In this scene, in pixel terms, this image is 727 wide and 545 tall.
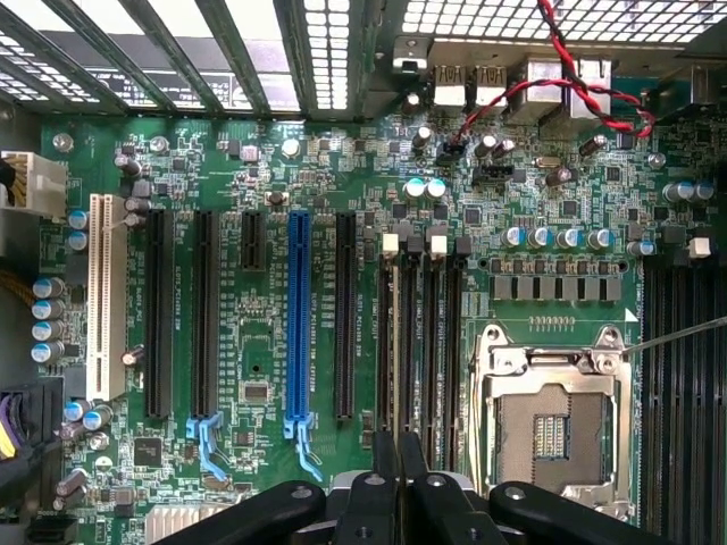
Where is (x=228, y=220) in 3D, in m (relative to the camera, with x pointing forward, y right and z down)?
(0.201, -0.060, -0.026)

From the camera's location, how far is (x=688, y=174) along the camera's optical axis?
8.31 inches

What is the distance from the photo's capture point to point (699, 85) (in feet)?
0.606

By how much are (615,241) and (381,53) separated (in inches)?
5.39

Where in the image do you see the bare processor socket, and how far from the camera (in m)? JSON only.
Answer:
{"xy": [553, 426], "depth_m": 0.206}

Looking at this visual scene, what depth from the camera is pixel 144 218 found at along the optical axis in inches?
7.63

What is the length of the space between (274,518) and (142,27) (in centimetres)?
13.9

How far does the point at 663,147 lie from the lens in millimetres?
211

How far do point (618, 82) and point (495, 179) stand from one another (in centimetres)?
6.9

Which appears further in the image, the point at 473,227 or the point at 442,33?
the point at 473,227

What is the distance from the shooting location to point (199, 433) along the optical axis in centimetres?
18.6

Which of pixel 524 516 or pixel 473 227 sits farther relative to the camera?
pixel 473 227

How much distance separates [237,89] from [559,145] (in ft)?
0.482

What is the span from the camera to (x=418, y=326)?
0.203 metres

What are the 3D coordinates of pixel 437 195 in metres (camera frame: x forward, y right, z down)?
(0.197, 0.033, -0.036)

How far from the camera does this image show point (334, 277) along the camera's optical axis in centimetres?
20.3

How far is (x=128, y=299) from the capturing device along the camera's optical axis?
19.7cm

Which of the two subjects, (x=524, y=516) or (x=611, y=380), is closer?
(x=524, y=516)
